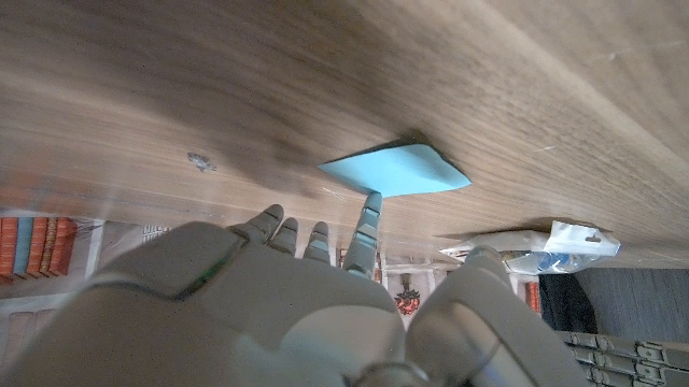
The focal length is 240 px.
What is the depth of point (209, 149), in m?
0.146
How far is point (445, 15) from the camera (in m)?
0.061
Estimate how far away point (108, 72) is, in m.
0.090
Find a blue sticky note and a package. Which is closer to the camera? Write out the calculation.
Blue sticky note: at (405, 170), depth: about 14.6 cm
Package: at (561, 252), depth: about 23.8 cm
Compare the depths: 14.6 < 23.8
Closer to the camera: blue sticky note
